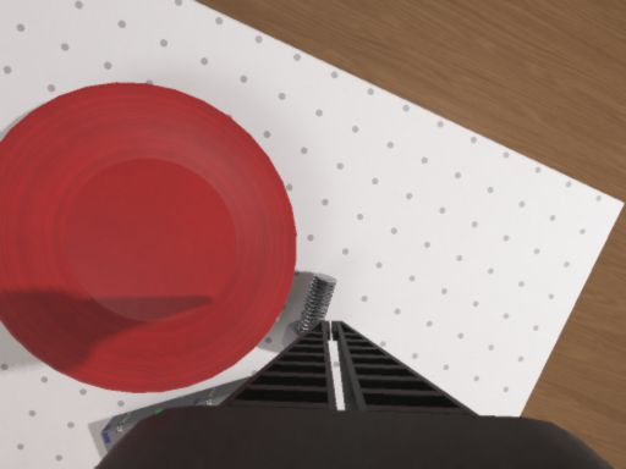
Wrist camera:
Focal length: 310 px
[request] Does the bolt at column 312, row 307 lie beyond 0.1 m of the camera? Reply YES or NO.
[reply] YES
[request] I'd like the distance from the camera to the spot at pixel column 144, row 177.
[reply] 0.236 m
[request] Is the spot at pixel column 226, row 93 set back farther from the camera than the spot at pixel column 318, row 4? Reply YES or NO.
[reply] NO
[request] Determine the distance from the spot at pixel column 476, row 27 to the bolt at column 312, row 307.
[reply] 1.094 m
[request] For this image, determine the depth of the plate at column 139, row 237.
[reply] 0.241 m
